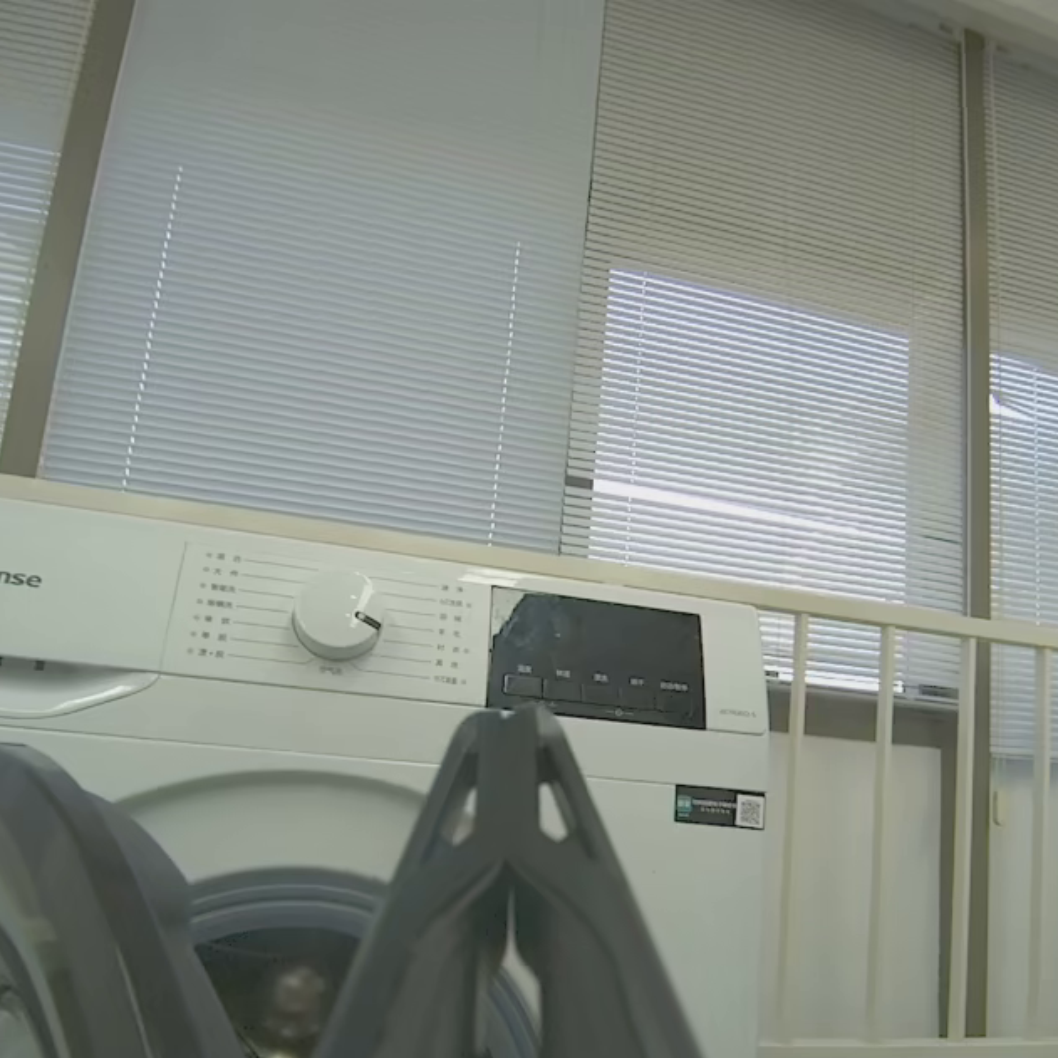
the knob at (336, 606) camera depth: 47.8 cm.
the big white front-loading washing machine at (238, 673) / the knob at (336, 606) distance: 6.5 cm.
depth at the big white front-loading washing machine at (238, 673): 46.5 cm.
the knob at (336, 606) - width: 5.0 cm.
